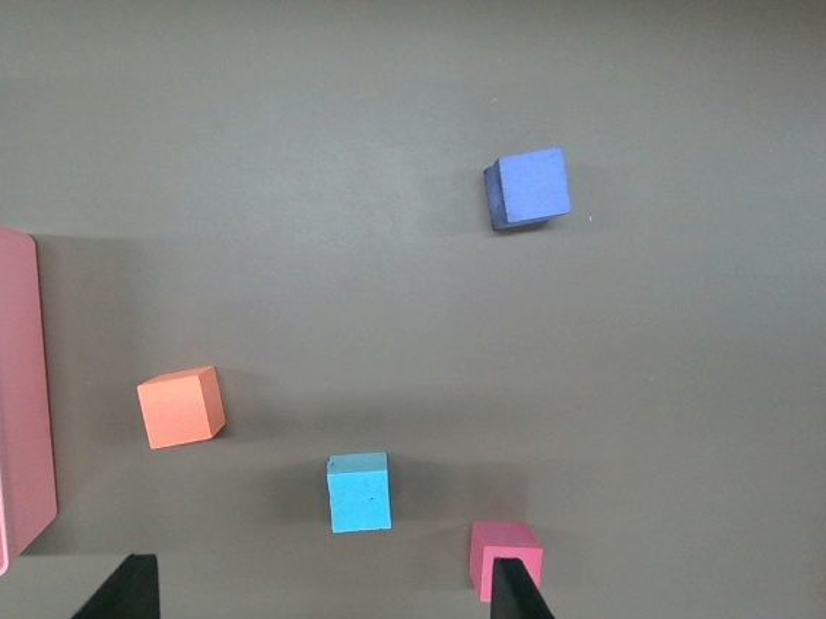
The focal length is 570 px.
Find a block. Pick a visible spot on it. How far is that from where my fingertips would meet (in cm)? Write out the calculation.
Where the fingertips would meet: at (328, 570), depth ≈ 16.4 cm
Block: at (181, 402), depth ≈ 52.8 cm
Ahead = object depth − fingertip depth = 52.8 − 16.4 = 36.4 cm
Right of the fingertips ≈ -16.0 cm
Down from the fingertips ≈ -2.0 cm
Distance = √(ahead² + right² + down²) = √(36.4² + (-16.0)² + (-2.0)²) = 39.8 cm
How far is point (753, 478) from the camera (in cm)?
60.7
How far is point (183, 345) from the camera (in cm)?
58.2
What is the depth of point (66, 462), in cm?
59.7
